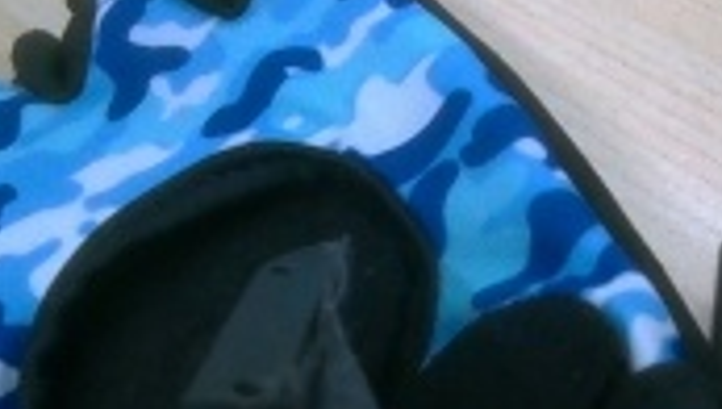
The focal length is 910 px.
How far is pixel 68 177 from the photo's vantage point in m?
0.129

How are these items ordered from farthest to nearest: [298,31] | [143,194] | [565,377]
[298,31] > [143,194] > [565,377]

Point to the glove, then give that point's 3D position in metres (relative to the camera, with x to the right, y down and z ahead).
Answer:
(256,85), at (-0.014, -0.016, 0.127)

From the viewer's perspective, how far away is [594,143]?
0.126 metres

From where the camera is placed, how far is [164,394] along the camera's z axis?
0.096 metres

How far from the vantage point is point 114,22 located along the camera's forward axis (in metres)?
0.134

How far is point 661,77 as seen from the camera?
126mm

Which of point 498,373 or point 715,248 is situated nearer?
point 498,373

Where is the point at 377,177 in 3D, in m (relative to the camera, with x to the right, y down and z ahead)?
(0.002, -0.003, 0.100)

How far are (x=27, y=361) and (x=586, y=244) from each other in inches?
2.31

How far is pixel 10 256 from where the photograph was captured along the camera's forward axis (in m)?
0.115

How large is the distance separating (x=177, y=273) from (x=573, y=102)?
62 millimetres

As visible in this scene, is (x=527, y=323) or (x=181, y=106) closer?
(x=527, y=323)

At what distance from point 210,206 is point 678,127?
0.064 metres

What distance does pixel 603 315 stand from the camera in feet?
0.272

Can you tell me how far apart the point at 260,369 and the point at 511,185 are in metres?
0.044

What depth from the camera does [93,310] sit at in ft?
0.323

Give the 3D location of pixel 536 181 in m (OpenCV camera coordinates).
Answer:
(0.021, -0.003, 0.107)
